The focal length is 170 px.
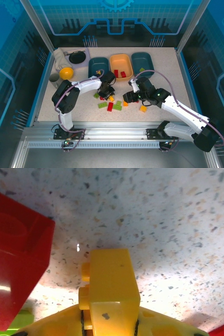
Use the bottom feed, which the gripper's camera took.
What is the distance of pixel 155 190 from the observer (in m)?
0.076

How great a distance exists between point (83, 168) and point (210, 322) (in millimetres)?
181

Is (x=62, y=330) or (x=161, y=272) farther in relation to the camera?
(x=161, y=272)

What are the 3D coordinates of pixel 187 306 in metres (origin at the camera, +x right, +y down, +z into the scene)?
(0.063, 0.045, 0.140)

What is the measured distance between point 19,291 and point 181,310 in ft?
0.431

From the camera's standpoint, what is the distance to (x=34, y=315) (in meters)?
0.108

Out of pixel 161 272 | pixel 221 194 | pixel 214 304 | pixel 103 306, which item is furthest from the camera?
pixel 214 304

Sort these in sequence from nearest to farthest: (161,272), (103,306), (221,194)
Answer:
(103,306), (221,194), (161,272)

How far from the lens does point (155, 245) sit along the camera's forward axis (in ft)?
0.311

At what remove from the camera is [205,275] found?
0.120m

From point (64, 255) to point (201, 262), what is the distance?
0.088 meters

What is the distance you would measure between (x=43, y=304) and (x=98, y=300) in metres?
0.057

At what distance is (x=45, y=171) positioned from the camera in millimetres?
63

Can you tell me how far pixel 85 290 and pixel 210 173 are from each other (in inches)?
3.08

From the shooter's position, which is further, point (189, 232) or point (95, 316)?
point (189, 232)

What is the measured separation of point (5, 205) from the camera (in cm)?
6.1

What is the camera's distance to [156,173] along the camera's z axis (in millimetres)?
72

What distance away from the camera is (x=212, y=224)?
95 mm

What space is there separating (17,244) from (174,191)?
7.0cm

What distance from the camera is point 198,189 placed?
81 millimetres

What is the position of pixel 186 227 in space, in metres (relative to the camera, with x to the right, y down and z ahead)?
(0.041, -0.014, 0.092)

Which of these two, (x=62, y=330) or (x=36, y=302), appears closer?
(x=62, y=330)

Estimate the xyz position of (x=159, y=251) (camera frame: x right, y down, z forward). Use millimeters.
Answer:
(28, 0, 98)
